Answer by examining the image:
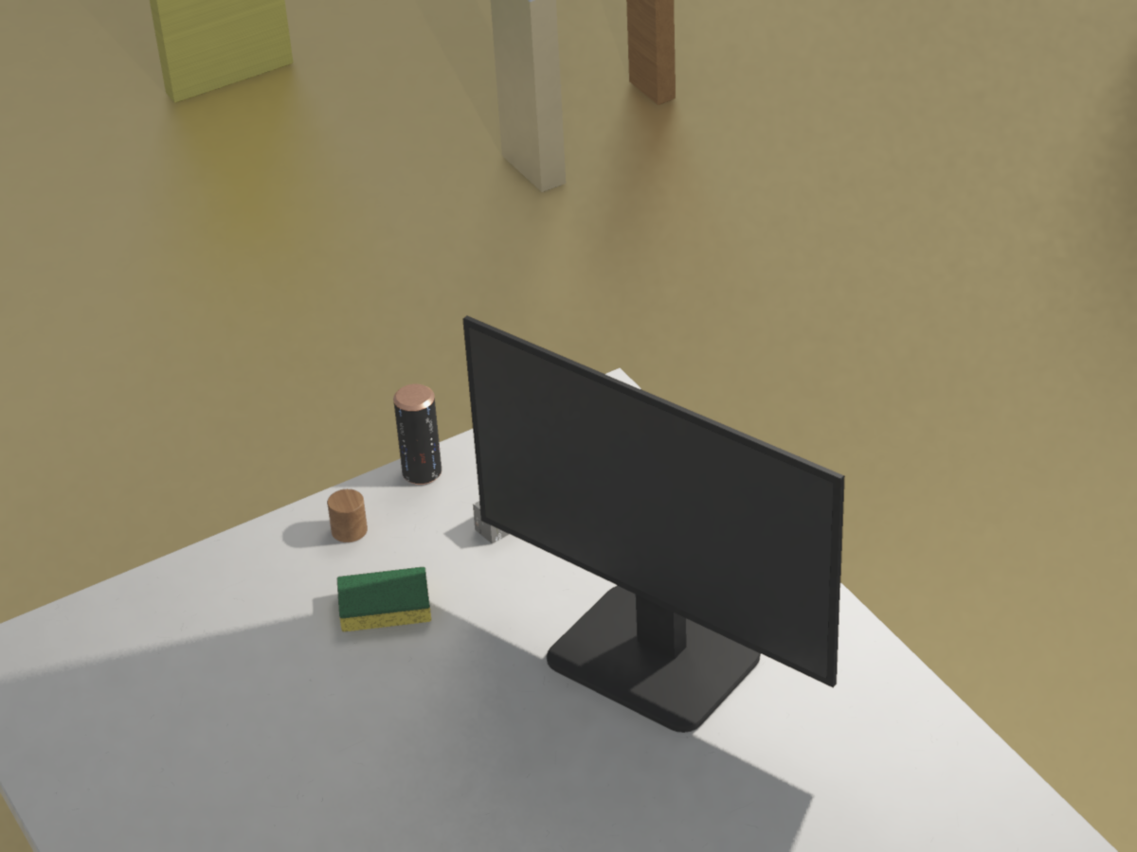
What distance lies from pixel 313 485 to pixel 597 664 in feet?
5.38

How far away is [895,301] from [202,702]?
2.27m

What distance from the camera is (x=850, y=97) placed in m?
5.36

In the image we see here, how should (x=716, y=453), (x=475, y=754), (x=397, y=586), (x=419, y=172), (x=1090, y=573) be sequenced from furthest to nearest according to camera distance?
1. (x=419, y=172)
2. (x=1090, y=573)
3. (x=397, y=586)
4. (x=475, y=754)
5. (x=716, y=453)

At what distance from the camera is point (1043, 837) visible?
8.678ft

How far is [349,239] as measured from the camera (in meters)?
5.01

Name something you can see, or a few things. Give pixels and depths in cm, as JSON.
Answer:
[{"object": "monitor", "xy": [658, 528], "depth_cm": 273.1}, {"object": "cylinder", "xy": [347, 515], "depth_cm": 303.7}]

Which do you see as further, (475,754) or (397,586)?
(397,586)

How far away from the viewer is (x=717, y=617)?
275.4 cm

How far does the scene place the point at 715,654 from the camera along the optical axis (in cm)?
287.1

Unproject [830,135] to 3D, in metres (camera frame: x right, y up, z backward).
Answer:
(0.573, 0.635, -5.238)

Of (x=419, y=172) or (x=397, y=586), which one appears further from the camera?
(x=419, y=172)

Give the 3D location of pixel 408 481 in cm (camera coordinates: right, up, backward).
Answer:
(-21.0, -7.3, -314.7)

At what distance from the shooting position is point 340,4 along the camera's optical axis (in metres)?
5.78

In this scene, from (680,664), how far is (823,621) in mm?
274

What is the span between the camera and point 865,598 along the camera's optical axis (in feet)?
13.52

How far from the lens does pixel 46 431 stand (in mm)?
4572

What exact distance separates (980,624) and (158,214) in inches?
80.88
